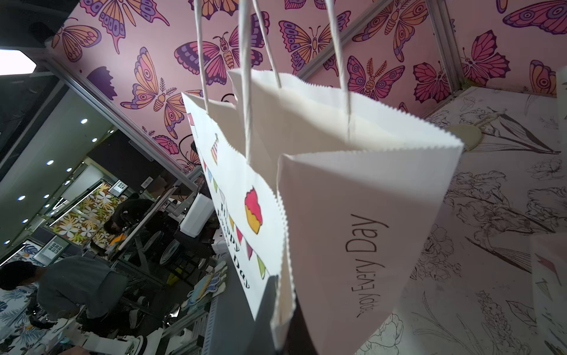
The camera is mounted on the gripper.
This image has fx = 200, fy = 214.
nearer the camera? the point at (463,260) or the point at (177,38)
The point at (463,260).
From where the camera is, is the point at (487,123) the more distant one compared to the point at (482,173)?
Yes.
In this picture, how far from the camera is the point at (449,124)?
63.5 centimetres.
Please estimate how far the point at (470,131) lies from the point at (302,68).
53.1 centimetres.
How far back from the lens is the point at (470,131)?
56.8 centimetres.
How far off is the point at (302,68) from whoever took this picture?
68.3 centimetres.
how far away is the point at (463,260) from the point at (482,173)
21.8 centimetres.
